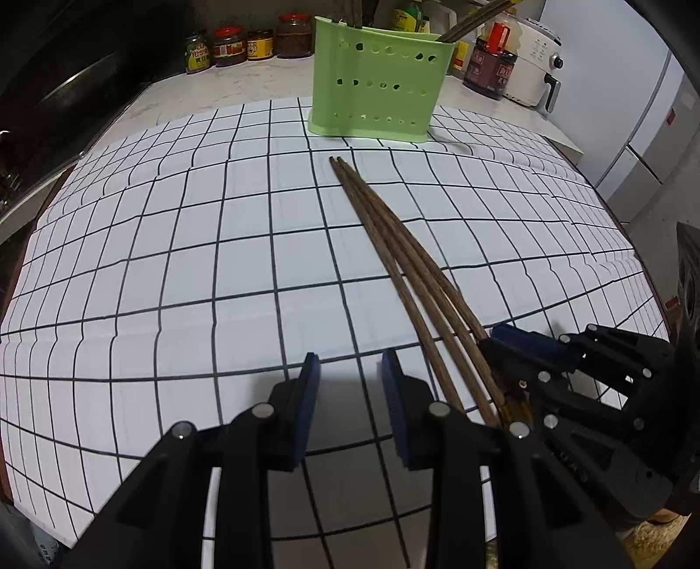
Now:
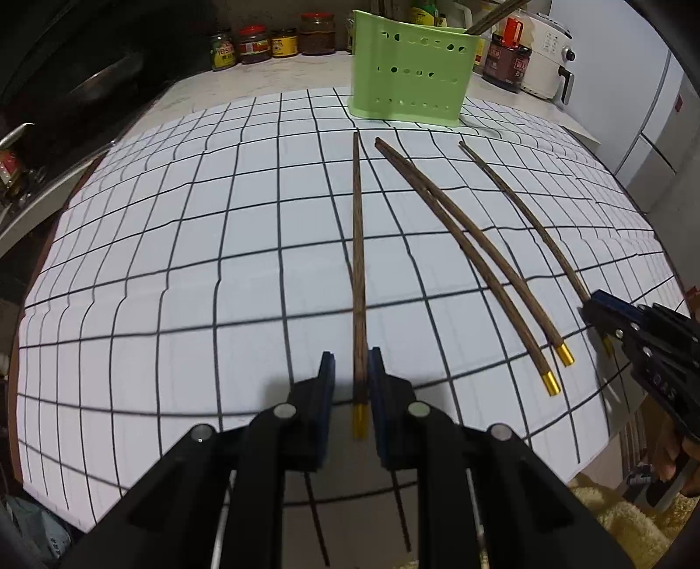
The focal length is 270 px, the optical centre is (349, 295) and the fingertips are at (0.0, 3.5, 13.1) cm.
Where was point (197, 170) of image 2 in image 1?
[148, 197]
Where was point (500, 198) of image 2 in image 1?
[460, 229]
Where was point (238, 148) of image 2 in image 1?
[187, 175]
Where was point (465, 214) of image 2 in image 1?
[425, 250]
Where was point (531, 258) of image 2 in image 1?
[489, 302]
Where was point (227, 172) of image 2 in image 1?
[175, 204]
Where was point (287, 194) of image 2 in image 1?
[234, 231]
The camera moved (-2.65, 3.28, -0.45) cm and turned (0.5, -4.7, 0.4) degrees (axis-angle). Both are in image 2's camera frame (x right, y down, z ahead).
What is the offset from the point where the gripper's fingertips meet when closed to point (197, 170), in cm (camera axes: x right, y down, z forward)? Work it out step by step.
Same point in image 1: (148, 197)
Lens distortion: too large to triangulate
Depth by eye ~ 20.6 cm
Right of the camera ~ -14.3 cm
Down from the camera ~ -11.8 cm
From the fingertips = (right, down, depth) - fingertips = (-14.3, -11.8, 20.6) - (0.0, 3.5, 13.1) = (-14.3, -15.3, 7.5) cm
Would closing now pinch that exact spot? no
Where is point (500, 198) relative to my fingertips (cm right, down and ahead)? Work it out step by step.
Same point in image 1: (460, 229)
Lens distortion: too large to triangulate
Depth by eye ~ 20.3 cm
Right of the camera ~ 13.5 cm
Down from the camera ~ -8.7 cm
From the fingertips = (right, down, depth) - fingertips = (13.5, -8.7, 20.3) - (0.0, 3.5, 13.1) = (13.5, -12.2, 7.2) cm
Would closing now pinch that exact spot? no
